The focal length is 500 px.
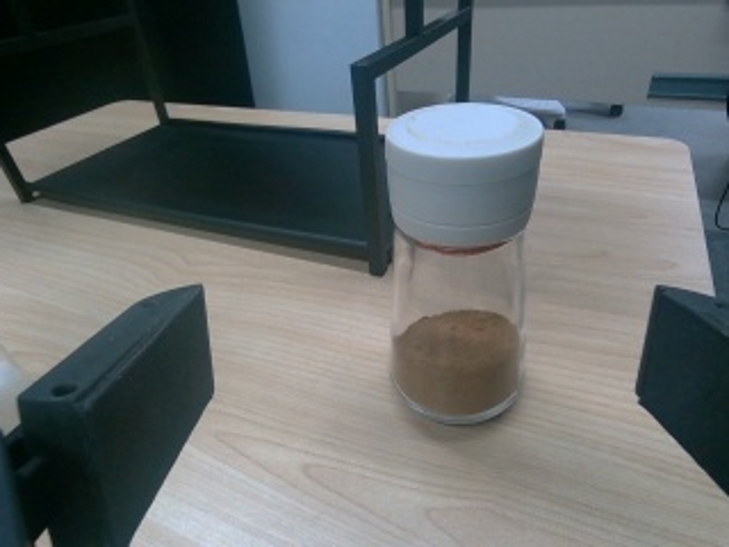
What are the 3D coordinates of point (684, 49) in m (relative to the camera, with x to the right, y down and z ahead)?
(0.864, -0.606, 1.301)

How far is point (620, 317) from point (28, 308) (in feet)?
1.360

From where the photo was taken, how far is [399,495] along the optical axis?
223 millimetres

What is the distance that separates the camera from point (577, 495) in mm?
216

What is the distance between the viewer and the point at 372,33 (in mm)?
1663

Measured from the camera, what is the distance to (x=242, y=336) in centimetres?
32.3

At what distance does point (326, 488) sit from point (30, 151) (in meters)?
0.698

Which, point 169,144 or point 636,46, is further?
point 636,46

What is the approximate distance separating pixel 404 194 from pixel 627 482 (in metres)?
0.165

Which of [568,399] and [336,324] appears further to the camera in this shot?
[336,324]

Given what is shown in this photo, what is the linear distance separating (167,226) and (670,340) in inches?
17.57

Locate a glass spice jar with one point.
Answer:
[461,274]

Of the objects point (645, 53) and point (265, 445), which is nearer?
point (265, 445)

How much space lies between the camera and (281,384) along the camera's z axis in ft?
0.939

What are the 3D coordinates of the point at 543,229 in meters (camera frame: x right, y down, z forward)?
(0.147, -0.037, 0.403)

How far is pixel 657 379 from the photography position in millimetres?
89

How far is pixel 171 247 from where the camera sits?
16.81 inches

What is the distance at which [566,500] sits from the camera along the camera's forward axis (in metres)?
0.215
